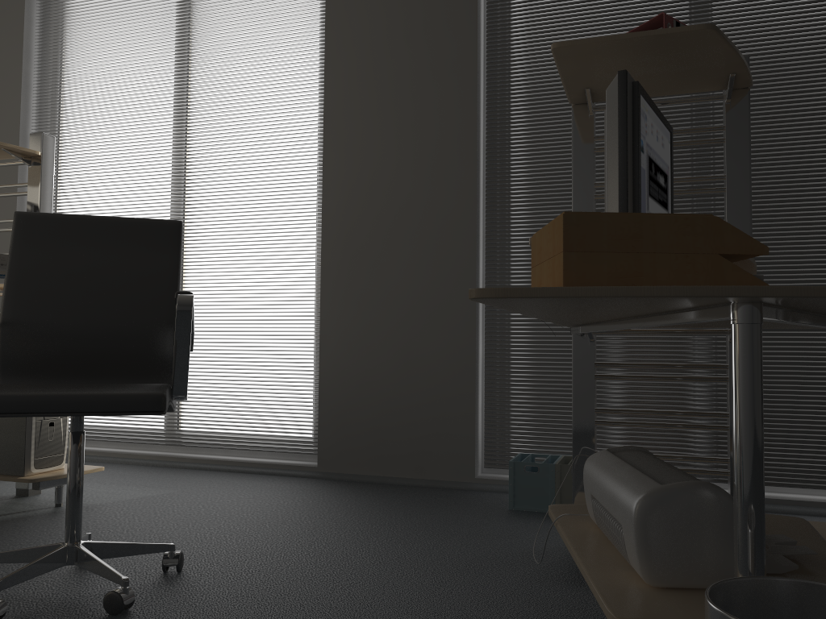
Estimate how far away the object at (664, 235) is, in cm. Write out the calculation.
Edges: (531, 251), (766, 245)
True size ≈ 38.4 cm
Size in pixels = √((766 - 531)² + (251 - 245)²) = 235 px
Focal length ≈ 720 px
Distance from the camera = focal length × true size / size in pixels = 720 × 38.4 / 235 = 117.7 cm
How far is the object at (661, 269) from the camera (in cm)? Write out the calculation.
Edges: (531, 269), (754, 269)
True size ≈ 36.3 cm
Size in pixels = 754 - 531 = 223 px
Distance from the camera = focal length × true size / size in pixels = 720 × 36.3 / 223 = 117.2 cm
